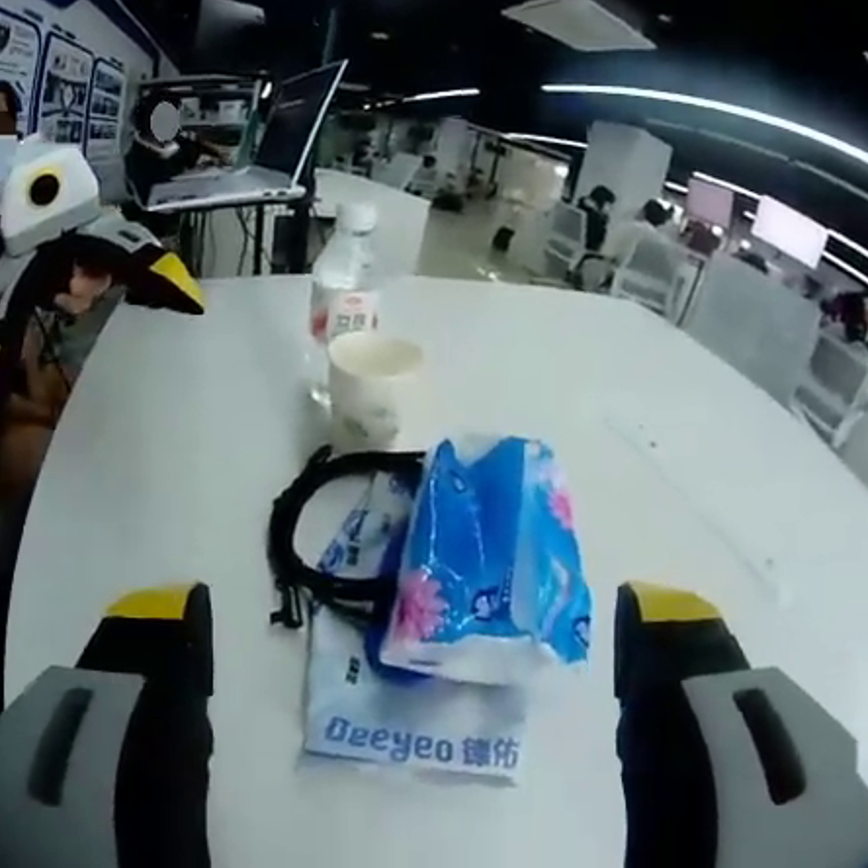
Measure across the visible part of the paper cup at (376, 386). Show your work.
True size ~ 9.2 cm
Endpoints: (374, 330), (379, 448)
Size in the image = sqrt((379 - 374)**2 + (448 - 330)**2) = 118 px
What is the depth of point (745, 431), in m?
0.50
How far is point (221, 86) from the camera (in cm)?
318.2
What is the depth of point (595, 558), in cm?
27.9
